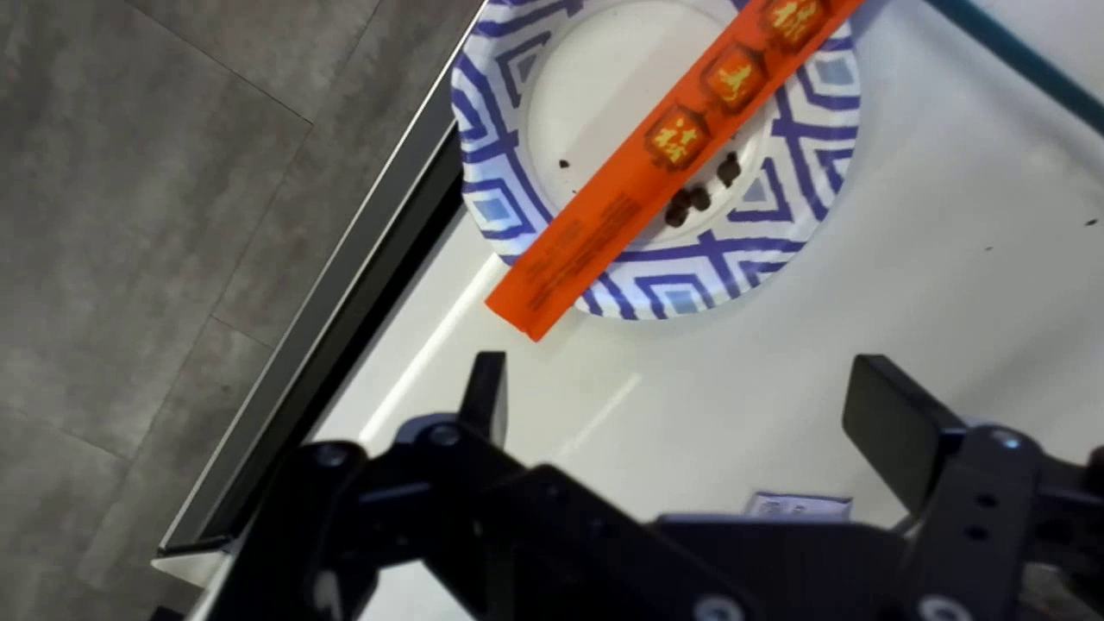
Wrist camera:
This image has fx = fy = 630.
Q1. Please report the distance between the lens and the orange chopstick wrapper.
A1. about 21.5 centimetres

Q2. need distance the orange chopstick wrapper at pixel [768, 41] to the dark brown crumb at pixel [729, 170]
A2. about 6.6 centimetres

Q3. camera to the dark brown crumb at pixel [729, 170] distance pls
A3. about 27.3 centimetres

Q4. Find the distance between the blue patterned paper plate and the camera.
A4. about 25.8 centimetres

